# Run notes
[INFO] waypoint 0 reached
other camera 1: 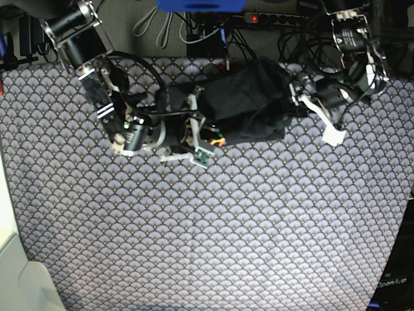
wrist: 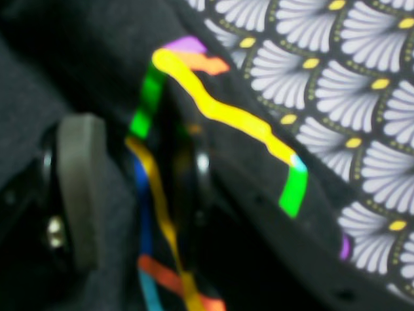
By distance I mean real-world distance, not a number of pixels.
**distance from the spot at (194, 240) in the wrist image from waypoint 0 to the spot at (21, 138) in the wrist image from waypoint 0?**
Around 87 mm.

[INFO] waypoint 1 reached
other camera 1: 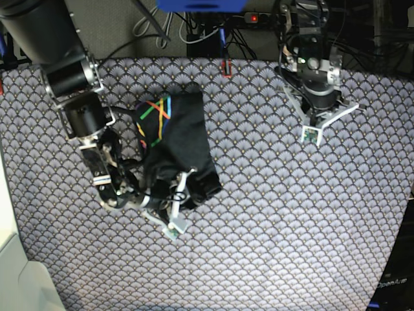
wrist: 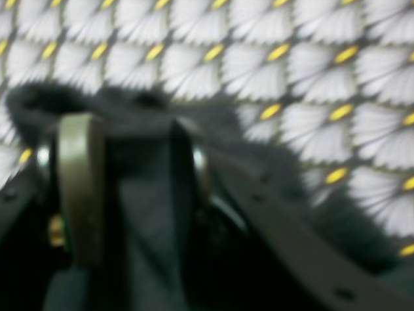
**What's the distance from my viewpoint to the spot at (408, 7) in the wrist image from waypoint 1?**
Around 178 mm.

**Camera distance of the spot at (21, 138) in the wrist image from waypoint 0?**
Around 133 mm.

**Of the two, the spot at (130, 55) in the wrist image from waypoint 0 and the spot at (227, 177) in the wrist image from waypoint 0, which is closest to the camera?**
The spot at (227, 177) in the wrist image from waypoint 0.

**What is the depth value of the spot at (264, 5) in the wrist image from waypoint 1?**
Around 179 mm.

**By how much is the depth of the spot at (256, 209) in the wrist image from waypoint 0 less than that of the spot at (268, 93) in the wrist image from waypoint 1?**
93 mm.

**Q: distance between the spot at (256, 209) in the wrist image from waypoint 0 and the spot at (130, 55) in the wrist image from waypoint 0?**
Around 74 mm.

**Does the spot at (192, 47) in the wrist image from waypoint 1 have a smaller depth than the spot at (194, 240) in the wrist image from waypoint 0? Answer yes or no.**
No.

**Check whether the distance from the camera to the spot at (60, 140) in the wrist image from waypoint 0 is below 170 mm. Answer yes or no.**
Yes.

